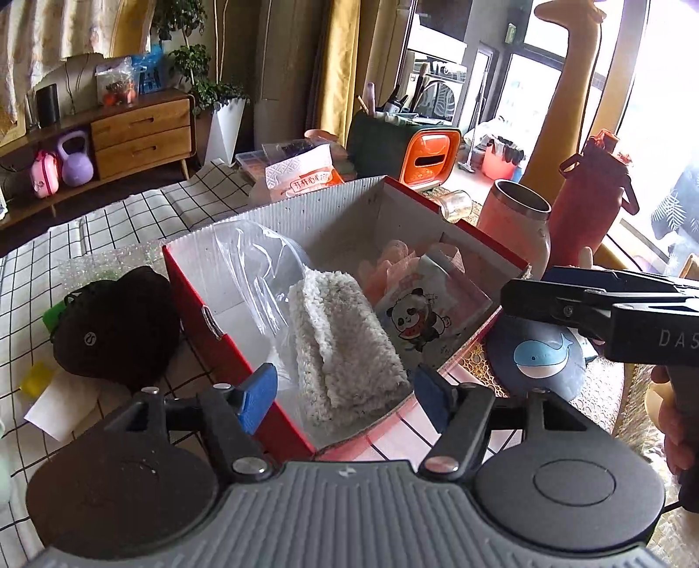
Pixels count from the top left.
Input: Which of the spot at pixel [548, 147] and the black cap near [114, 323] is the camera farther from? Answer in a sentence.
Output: In this photo, of the spot at pixel [548, 147] and the black cap near [114, 323], the more distant one is the spot at pixel [548, 147].
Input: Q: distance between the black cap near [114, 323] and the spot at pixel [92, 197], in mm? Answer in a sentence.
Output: The Euclidean distance from the black cap near [114, 323] to the spot at pixel [92, 197] measures 1642 mm.
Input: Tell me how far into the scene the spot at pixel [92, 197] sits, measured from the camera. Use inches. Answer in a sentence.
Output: The depth of the spot at pixel [92, 197] is 51.4 in.
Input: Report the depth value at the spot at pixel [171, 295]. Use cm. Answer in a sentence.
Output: The spot at pixel [171, 295] sits 29.8 cm from the camera.
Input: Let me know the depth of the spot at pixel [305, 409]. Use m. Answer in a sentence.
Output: From the viewpoint of this photo, the spot at pixel [305, 409] is 0.243 m away.
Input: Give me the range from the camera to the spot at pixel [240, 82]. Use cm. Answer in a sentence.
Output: Looking through the camera, the spot at pixel [240, 82] is about 151.7 cm away.
